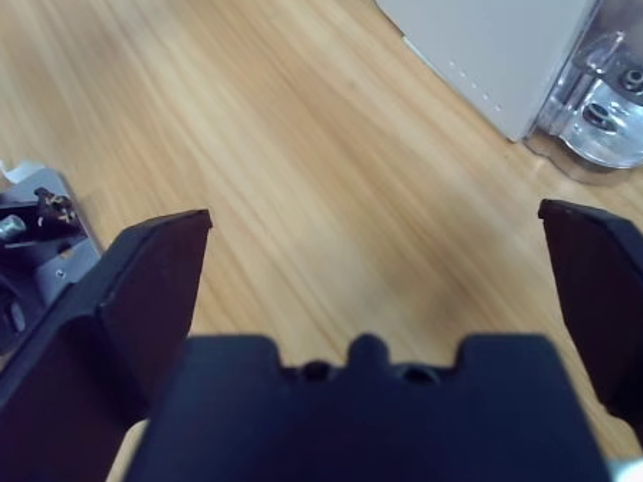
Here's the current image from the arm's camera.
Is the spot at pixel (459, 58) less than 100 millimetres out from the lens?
nope
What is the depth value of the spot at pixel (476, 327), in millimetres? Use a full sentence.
The estimated depth of the spot at pixel (476, 327) from the camera is 250 millimetres.
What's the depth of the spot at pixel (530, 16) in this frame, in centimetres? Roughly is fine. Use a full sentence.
The spot at pixel (530, 16) lies at roughly 21 centimetres from the camera.
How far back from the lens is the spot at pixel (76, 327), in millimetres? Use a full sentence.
The distance from the camera to the spot at pixel (76, 327) is 78 millimetres.
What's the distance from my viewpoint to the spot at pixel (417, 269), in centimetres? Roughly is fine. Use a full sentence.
The distance from the camera to the spot at pixel (417, 269) is 27 centimetres.
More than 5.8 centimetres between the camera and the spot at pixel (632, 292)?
yep
